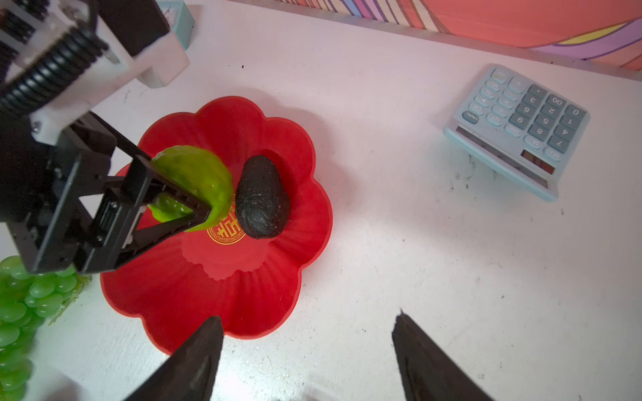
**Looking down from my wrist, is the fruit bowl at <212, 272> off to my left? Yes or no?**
Yes

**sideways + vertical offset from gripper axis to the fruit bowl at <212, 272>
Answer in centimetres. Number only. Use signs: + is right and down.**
(-11.9, 10.3)

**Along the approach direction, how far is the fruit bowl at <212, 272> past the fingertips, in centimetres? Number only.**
14.0

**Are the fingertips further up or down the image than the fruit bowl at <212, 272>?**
Down

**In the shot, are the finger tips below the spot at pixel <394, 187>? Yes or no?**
Yes

